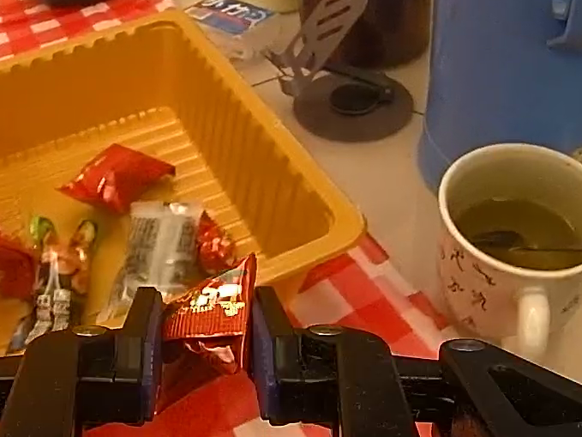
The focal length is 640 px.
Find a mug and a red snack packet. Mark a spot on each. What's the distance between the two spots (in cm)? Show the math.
Mug: pixel (507, 304), depth ≈ 25.0 cm
Red snack packet: pixel (122, 172), depth ≈ 39.4 cm
Gap in the image plane ≈ 18.9 cm
Depth gap = 39.4 - 25.0 = 14.4 cm
Total distance = sqrt(gap in the image plane^2 + depth gap^2) = sqrt(18.9^2 + 14.4^2) = 23.8 cm
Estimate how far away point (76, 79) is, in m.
0.47
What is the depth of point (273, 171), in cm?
34.4
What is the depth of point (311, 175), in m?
0.31
